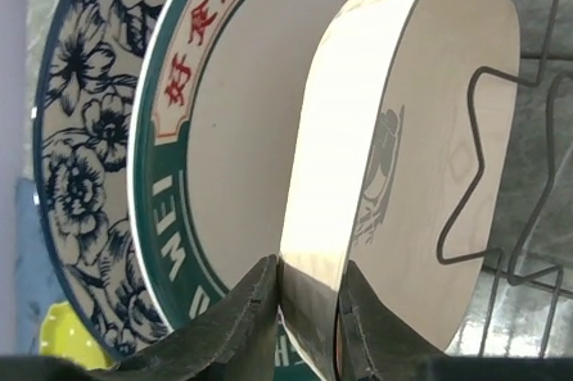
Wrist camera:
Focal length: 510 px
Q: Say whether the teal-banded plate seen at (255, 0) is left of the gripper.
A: Yep
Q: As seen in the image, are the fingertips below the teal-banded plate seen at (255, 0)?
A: Yep
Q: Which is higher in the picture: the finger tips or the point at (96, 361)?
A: The finger tips
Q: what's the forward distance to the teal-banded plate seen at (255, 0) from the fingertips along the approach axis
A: 2.8 inches
